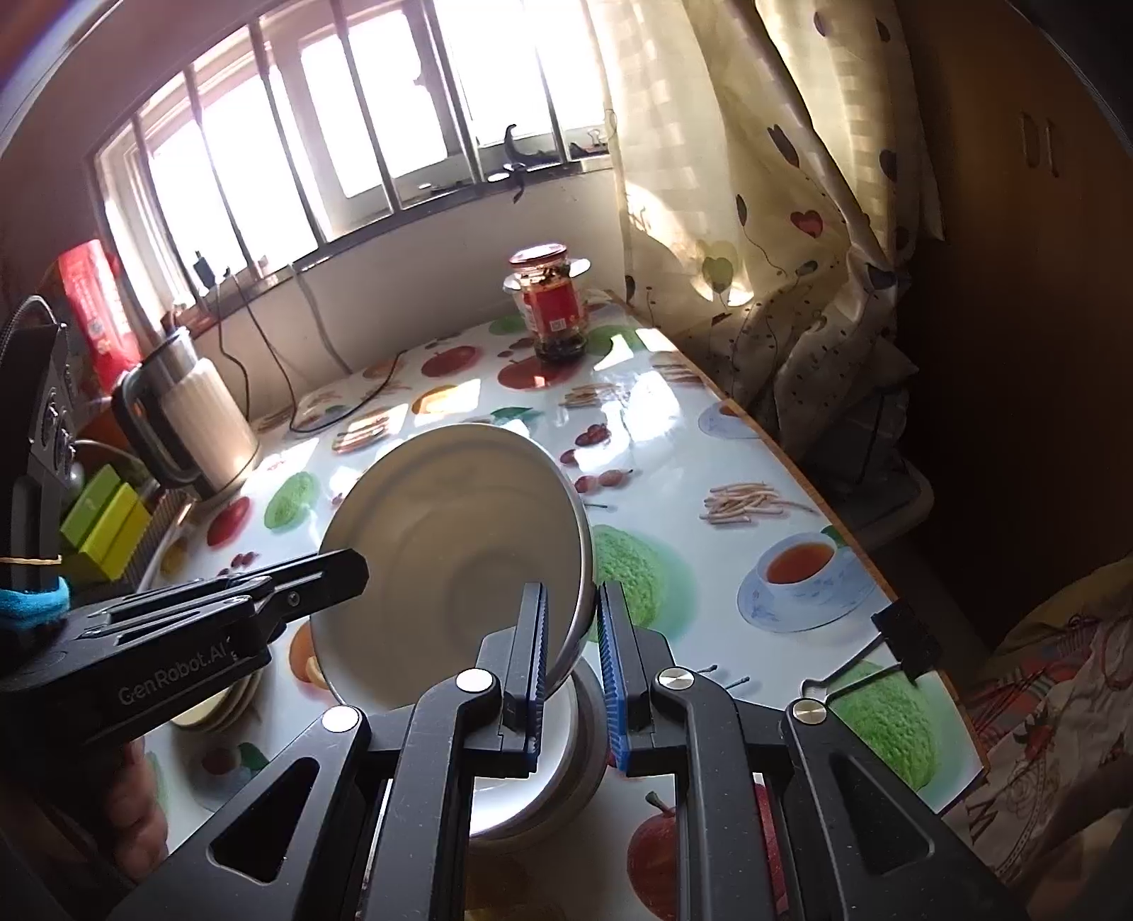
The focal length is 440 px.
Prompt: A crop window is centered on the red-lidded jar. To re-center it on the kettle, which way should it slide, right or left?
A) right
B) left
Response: B

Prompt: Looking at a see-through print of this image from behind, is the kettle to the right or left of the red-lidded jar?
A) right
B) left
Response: A

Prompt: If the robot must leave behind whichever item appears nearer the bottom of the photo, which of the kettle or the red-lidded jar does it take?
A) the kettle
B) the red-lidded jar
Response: B

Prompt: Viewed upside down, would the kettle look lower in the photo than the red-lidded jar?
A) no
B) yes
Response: A

